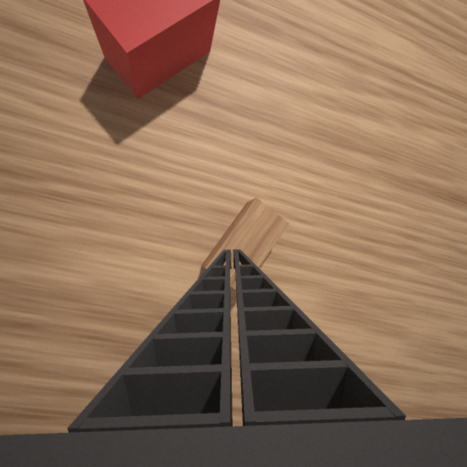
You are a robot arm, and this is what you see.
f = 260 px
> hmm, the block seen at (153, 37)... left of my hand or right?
From what I can see, left.
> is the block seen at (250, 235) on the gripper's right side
yes
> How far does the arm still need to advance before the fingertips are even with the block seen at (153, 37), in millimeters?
Roughly 65 millimeters ahead of the tips.
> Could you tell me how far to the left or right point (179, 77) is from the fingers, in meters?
About 0.045 meters left.
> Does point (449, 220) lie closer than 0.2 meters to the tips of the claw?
no
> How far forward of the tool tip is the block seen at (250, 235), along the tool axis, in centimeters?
5.5 centimeters in the pointing direction.
